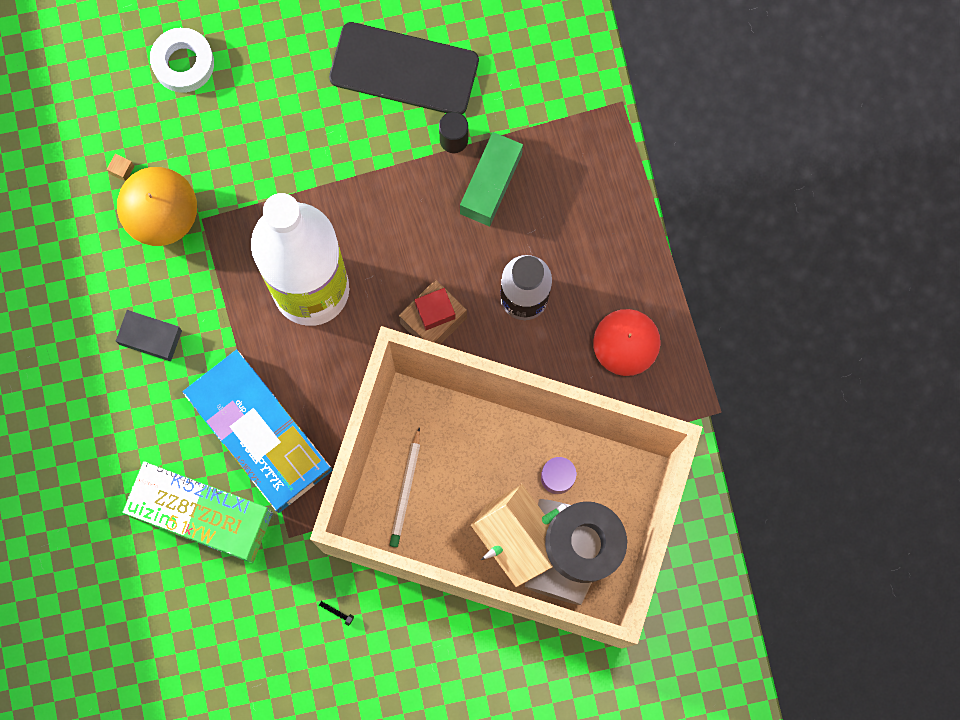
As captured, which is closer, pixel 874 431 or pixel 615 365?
pixel 615 365

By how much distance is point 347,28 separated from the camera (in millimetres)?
1873

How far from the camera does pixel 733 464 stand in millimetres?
2681

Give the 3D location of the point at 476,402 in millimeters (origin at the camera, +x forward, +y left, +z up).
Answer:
(1812, 3, -42)

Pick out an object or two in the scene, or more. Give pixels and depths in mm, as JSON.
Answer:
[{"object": "cylinder", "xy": [558, 475], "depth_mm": 1770}]

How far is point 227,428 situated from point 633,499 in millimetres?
399

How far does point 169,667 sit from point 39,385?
1.000ft

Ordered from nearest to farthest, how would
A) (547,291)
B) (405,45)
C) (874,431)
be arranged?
(547,291) → (405,45) → (874,431)

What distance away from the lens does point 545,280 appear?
5.721 feet

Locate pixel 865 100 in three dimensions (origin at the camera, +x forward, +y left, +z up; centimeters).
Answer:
(277.9, -57.9, 39.0)

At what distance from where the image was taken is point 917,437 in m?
2.69

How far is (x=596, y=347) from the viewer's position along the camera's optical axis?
5.857 ft

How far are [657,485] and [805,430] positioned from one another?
942 millimetres

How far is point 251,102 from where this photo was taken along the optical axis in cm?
186.8

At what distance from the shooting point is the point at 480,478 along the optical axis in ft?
5.90

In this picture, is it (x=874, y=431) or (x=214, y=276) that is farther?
(x=874, y=431)

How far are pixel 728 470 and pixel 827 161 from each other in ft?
1.61

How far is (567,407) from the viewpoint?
1.70m
